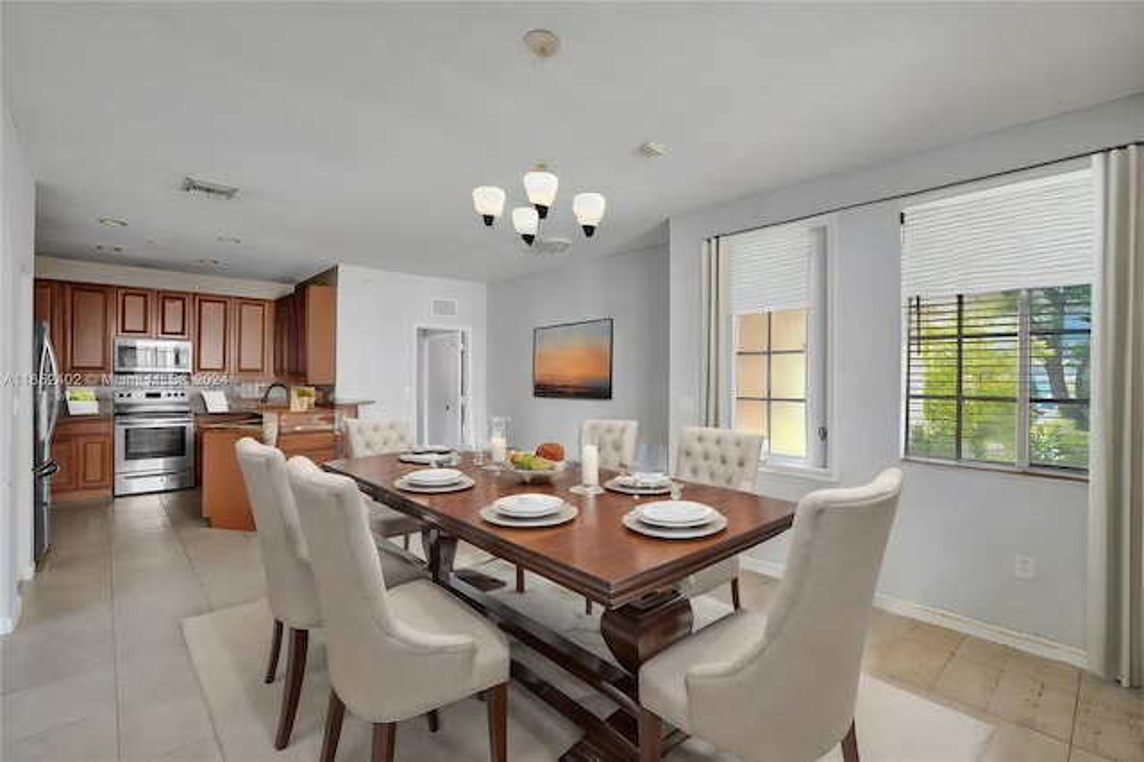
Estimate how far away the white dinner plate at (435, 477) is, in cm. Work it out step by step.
Edge pixels: (403, 477), (466, 477)
Actual span ≈ 27.9 cm
Apparent span = 466 - 403 = 63 px
Focal length ≈ 520 px
Depth = focal length · actual span / apparent span = 520 · 27.9 / 63 = 230.3 cm
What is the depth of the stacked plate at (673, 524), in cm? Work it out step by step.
Edge pixels: (622, 519), (727, 519)
Actual span ≈ 34.0 cm
Apparent span = 727 - 622 = 105 px
Depth = focal length · actual span / apparent span = 520 · 34.0 / 105 = 168.4 cm
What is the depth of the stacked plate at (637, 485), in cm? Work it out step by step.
Edge pixels: (603, 483), (672, 483)
Actual span ≈ 29.8 cm
Apparent span = 672 - 603 = 69 px
Depth = focal length · actual span / apparent span = 520 · 29.8 / 69 = 224.6 cm
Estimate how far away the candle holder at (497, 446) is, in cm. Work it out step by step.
Edge pixels: (497, 415), (496, 470)
Actual span ≈ 28.4 cm
Apparent span = √((497 - 496)² + (470 - 415)²) = 55 px
Depth = focal length · actual span / apparent span = 520 · 28.4 / 55 = 268.5 cm
